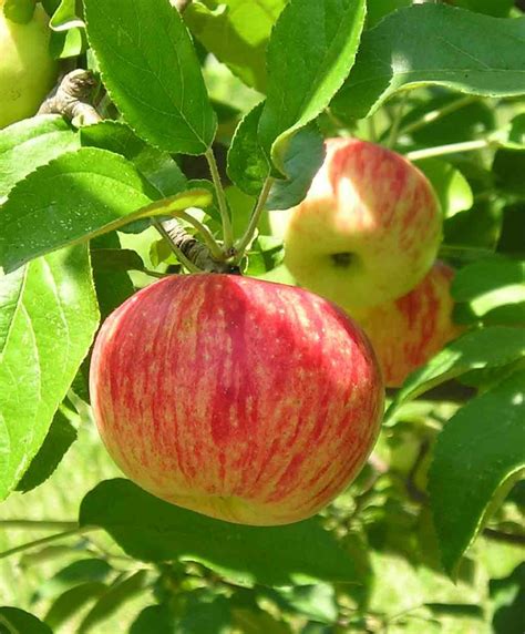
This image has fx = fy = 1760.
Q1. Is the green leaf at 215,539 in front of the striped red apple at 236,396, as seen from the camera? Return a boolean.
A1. false

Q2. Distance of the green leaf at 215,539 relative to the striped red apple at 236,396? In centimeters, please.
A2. 13.9 centimeters

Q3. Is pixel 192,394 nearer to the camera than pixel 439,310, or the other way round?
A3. pixel 192,394

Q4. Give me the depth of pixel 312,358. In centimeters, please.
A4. 42.2 centimeters

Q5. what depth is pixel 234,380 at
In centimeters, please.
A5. 41.7 centimeters

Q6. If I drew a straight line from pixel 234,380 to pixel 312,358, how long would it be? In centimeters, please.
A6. 2.0 centimeters

